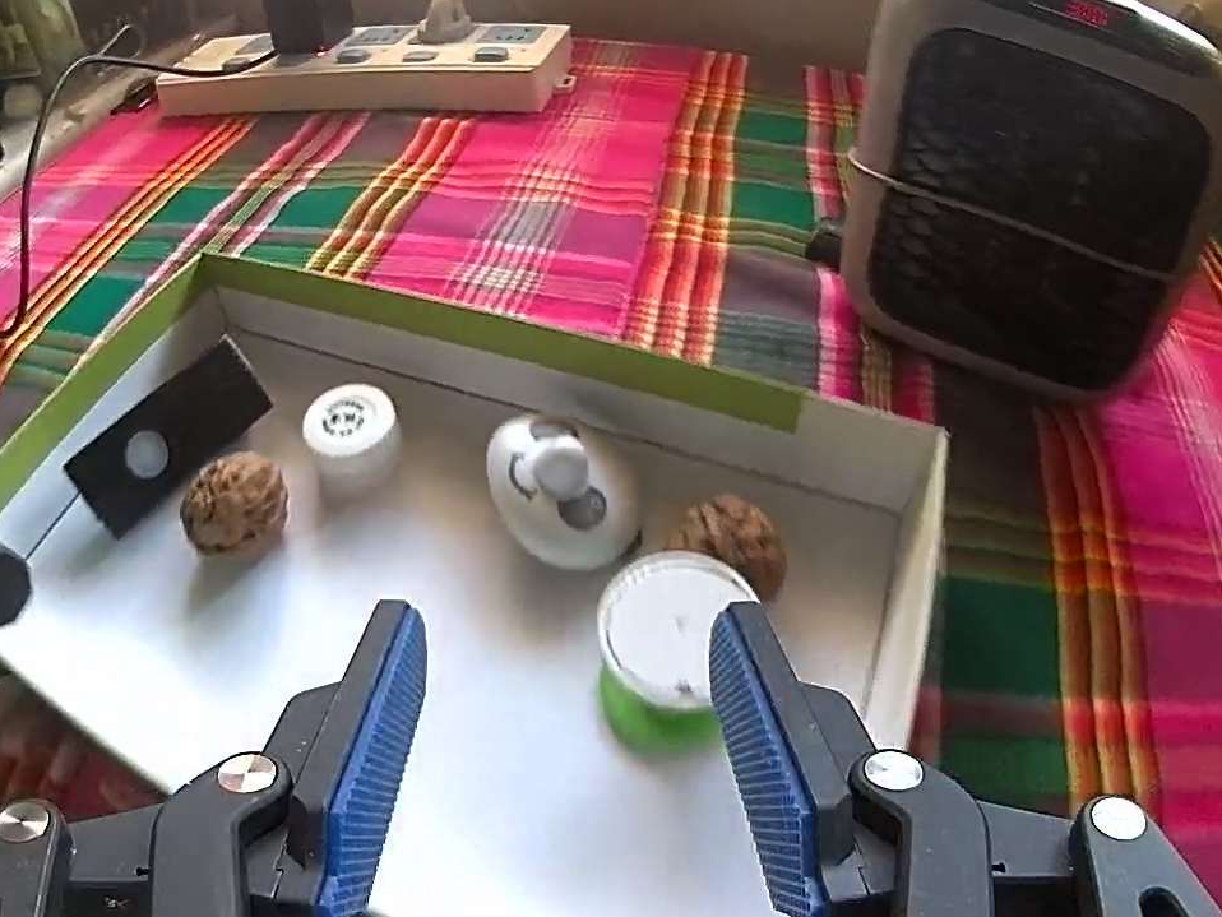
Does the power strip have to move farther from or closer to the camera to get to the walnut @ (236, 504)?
Closer.
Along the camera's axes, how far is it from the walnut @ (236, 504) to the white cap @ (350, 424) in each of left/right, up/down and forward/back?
Right by 2.4 centimetres, up by 2.0 centimetres, forward by 2.3 centimetres.
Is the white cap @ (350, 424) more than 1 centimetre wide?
Yes.
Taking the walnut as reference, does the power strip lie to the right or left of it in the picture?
Right.
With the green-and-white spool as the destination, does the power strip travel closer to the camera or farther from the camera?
Closer.
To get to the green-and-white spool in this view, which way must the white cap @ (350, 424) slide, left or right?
Right.
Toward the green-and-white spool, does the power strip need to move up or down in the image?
Down.
